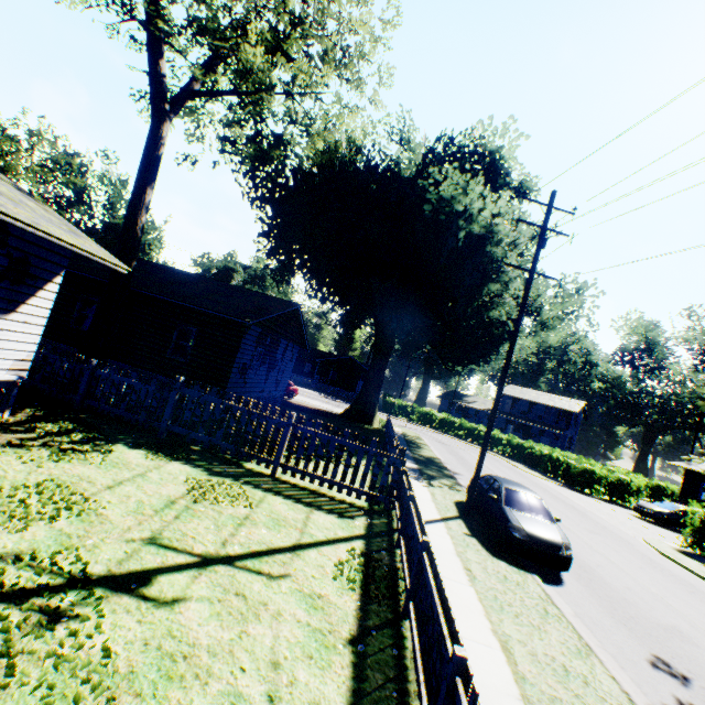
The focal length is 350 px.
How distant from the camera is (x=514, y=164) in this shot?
96.9ft

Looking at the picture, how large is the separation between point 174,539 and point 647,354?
101 metres

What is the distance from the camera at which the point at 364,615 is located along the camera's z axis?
18.1 ft

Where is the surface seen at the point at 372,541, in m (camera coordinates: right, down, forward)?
(0.47, 4.38, 8.18)

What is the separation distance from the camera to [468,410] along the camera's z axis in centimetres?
6016

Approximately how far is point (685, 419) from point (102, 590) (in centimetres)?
10045

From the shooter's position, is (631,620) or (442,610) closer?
(442,610)

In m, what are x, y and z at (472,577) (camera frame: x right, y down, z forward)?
(2.59, 4.88, 7.63)

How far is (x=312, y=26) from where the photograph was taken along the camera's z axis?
18406 mm

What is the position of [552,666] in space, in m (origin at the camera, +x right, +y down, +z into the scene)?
(3.10, 4.88, 5.47)

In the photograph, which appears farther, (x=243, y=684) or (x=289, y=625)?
(x=289, y=625)

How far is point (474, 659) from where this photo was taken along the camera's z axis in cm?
513

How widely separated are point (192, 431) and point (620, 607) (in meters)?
12.4

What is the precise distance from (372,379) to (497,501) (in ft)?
64.3

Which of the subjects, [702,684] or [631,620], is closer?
[702,684]

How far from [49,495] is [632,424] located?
9850 centimetres

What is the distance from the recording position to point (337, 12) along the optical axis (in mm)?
17594

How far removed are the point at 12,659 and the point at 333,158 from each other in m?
22.4

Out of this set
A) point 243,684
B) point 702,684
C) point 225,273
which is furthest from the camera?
point 225,273

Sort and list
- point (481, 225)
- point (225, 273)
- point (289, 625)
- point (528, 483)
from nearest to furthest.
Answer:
point (289, 625)
point (481, 225)
point (528, 483)
point (225, 273)

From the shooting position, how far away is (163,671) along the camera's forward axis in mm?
3684

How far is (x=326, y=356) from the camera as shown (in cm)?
6588

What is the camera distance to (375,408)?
99.1 ft
